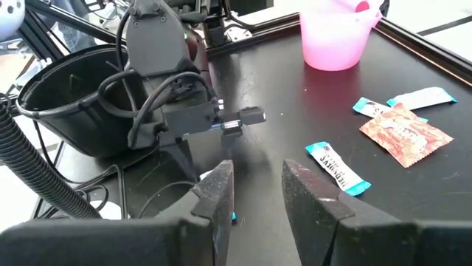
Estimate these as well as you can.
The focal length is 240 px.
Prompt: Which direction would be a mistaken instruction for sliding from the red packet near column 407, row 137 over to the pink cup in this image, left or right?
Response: right

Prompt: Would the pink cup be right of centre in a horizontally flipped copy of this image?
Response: no

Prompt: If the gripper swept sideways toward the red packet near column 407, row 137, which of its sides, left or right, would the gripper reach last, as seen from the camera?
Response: right

